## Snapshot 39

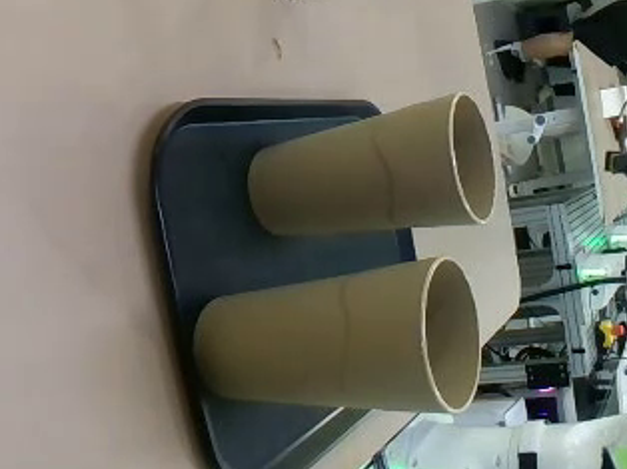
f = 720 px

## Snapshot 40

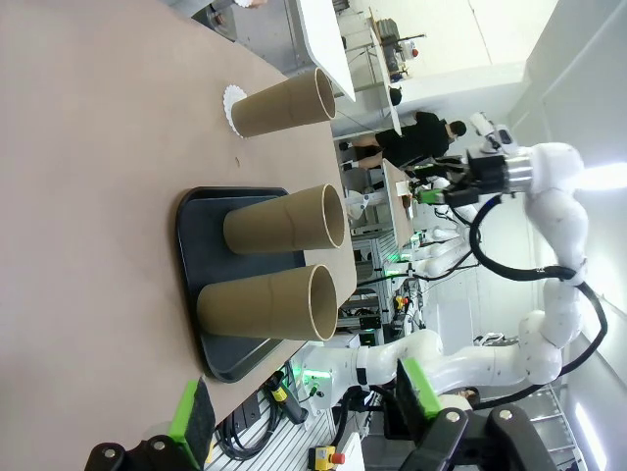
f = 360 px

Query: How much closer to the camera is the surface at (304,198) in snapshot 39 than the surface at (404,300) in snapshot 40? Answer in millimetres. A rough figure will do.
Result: 3386 mm.
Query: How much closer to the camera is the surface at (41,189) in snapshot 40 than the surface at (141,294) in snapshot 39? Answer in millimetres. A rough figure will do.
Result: 171 mm.
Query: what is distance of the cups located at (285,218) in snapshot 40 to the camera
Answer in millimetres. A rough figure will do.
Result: 445 mm.
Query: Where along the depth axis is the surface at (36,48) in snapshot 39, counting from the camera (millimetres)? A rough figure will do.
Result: 355 mm.
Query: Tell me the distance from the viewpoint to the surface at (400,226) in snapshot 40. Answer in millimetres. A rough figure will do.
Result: 2726 mm.
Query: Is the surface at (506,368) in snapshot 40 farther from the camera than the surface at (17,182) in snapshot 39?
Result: Yes.
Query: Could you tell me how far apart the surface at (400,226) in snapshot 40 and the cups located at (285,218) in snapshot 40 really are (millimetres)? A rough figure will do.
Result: 2409 mm.
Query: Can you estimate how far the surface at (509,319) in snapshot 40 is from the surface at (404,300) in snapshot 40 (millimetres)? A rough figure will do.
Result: 1346 mm.
